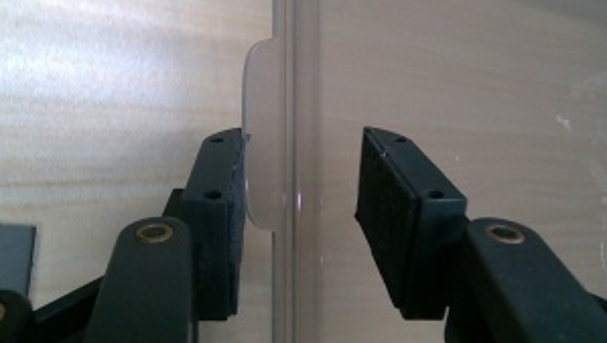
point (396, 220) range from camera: 8 centimeters.
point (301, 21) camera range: 15 centimeters.
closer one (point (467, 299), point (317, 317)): Point (467, 299).
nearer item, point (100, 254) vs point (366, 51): Point (100, 254).
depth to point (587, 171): 23 centimeters.
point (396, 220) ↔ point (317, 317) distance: 5 centimeters.
